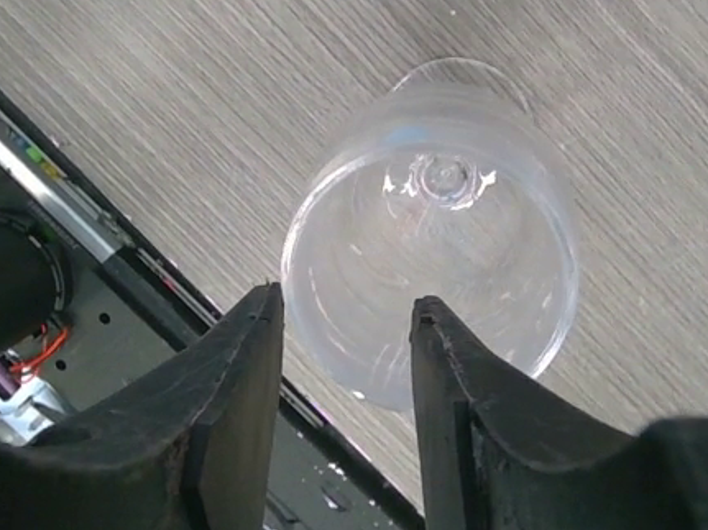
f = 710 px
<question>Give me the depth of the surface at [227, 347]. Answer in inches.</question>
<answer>4.1 inches</answer>
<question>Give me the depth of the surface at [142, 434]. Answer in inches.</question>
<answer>2.8 inches</answer>
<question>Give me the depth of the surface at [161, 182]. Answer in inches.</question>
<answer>13.3 inches</answer>
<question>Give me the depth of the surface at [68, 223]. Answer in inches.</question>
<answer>13.7 inches</answer>
